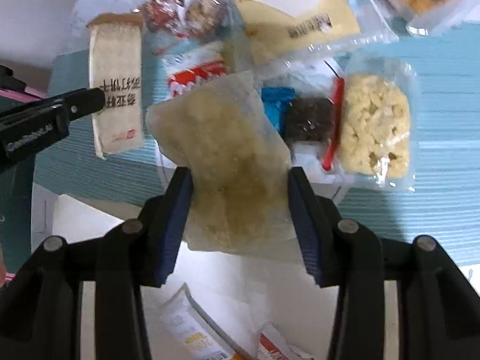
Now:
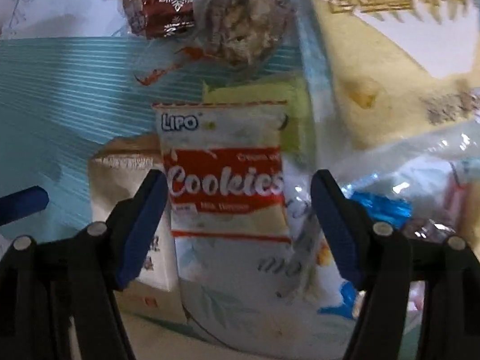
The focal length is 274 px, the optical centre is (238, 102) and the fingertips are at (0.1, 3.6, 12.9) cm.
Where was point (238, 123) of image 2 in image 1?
[200, 54]
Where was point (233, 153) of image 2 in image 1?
[200, 68]
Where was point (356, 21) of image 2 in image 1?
[251, 1]
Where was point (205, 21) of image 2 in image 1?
[184, 19]
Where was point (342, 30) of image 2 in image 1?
[244, 7]
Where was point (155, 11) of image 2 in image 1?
[160, 18]
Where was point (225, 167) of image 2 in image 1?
[197, 76]
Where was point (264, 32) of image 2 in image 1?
[208, 17]
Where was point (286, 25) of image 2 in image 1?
[223, 13]
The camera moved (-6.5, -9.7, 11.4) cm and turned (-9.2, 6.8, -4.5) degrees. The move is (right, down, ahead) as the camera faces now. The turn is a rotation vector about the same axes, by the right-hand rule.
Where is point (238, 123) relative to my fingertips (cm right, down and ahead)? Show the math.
Same point in image 1: (200, 54)
Lens distortion: small
With the camera's turn undone = (200, 54) rotated by (9.2, -6.8, 4.5) degrees = (170, 1)
Parallax in y = 1 − 123 = -122 px
Pixels from centre = 1 − 102 = -101 px
Depth = (focal length × move down − pixels from centre × move ahead) ÷ parallax = (274 × (-9.7) − (-101) × 11.4) ÷ (-122) = (-2657.8 − (-1151.4)) ÷ (-122) = -1506.4 ÷ (-122) = 12.3 cm
Right of the camera = (x − centre x) × depth ÷ focal length = (238 − 238) × 12.3 ÷ 274 = 0.0 cm
Down from the camera = (y − centre y) × depth ÷ focal length = (123 − 102) × 12.3 ÷ 274 = 0.9 cm
Offset = (right, down, depth) − fingertips = (0.0, 0.9, 12.3) − (0.1, 3.6, 12.9) = (-0.1, -2.7, -0.6) cm
Between the fingers? no
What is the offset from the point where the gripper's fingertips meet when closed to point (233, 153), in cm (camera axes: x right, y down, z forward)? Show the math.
Same point in image 1: (200, 68)
Lens distortion: small
With the camera's turn undone = (200, 68) rotated by (9.2, -6.8, 4.5) degrees = (169, 16)
Parallax in y = 16 − 153 = -137 px
Pixels from centre = 16 − 102 = -86 px
Depth = (focal length × move down − pixels from centre × move ahead) ÷ parallax = (274 × (-9.7) − (-86) × 11.4) ÷ (-137) = (-2657.8 − (-980.4)) ÷ (-137) = -1677.4 ÷ (-137) = 12.2 cm
Right of the camera = (x − centre x) × depth ÷ focal length = (233 − 238) × 12.2 ÷ 274 = -0.2 cm
Down from the camera = (y − centre y) × depth ÷ focal length = (153 − 102) × 12.2 ÷ 274 = 2.3 cm
Offset = (right, down, depth) − fingertips = (-0.2, 2.3, 12.2) − (0.1, 3.6, 12.9) = (-0.3, -1.3, -0.7) cm
Between the fingers? maybe
